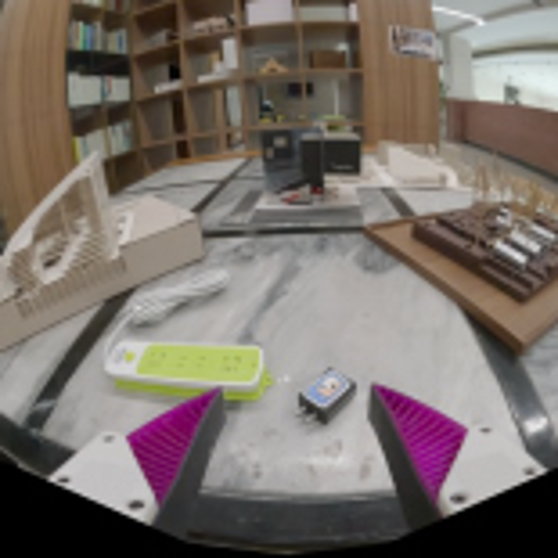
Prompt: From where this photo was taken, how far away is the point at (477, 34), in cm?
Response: 425.5 cm

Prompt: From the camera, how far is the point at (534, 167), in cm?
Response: 398.3 cm

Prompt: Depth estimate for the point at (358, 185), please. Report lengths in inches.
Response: 40.8 in

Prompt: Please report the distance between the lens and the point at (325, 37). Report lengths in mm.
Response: 2588 mm

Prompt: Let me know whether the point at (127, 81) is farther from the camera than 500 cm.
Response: Nope

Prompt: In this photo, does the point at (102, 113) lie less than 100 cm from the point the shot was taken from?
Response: Nope

